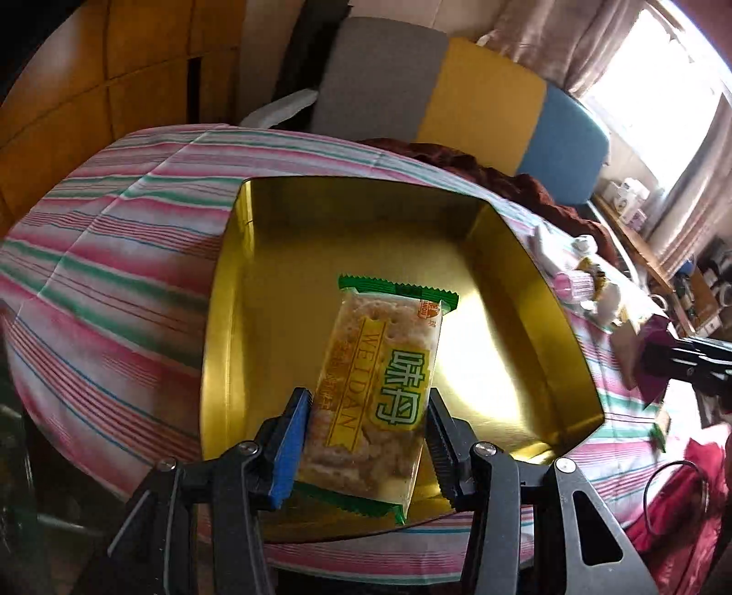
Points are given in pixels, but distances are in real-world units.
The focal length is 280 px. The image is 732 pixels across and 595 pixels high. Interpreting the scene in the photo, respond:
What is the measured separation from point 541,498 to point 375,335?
0.10 meters

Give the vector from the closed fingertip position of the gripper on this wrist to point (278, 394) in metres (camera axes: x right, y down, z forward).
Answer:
(-0.057, 0.014, 0.046)

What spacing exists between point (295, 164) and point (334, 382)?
348 millimetres

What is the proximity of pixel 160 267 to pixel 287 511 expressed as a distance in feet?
0.76

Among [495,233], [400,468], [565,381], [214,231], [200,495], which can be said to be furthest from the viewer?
[495,233]

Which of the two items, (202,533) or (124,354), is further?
(124,354)

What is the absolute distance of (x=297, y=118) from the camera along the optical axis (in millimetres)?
798

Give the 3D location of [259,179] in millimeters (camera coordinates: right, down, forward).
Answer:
(-98, -132, 226)

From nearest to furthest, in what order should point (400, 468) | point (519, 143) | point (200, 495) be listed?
1. point (200, 495)
2. point (400, 468)
3. point (519, 143)

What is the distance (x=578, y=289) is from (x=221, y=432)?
407 mm

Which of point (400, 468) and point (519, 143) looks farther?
point (519, 143)

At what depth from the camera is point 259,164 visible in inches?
13.18

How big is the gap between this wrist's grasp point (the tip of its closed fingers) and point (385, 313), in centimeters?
4.0

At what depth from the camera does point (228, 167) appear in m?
0.32

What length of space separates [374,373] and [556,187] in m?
1.15

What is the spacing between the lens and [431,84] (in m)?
0.66

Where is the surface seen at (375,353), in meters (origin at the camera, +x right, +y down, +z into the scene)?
(0.005, 0.015, 0.123)

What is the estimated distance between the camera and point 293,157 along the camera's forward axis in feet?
1.18

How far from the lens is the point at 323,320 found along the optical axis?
215 millimetres

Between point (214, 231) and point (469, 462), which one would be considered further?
point (214, 231)

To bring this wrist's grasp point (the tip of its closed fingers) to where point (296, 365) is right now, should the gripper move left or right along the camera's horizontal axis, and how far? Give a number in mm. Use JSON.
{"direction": "left", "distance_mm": 47}

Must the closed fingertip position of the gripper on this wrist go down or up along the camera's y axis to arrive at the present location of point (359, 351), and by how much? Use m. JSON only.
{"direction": "up", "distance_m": 0.021}

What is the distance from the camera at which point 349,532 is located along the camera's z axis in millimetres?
98

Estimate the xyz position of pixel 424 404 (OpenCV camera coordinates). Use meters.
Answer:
(0.024, 0.034, 0.107)

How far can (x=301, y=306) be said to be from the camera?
0.716 ft

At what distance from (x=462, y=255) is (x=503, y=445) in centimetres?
20.8

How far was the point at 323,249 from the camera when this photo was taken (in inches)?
10.24
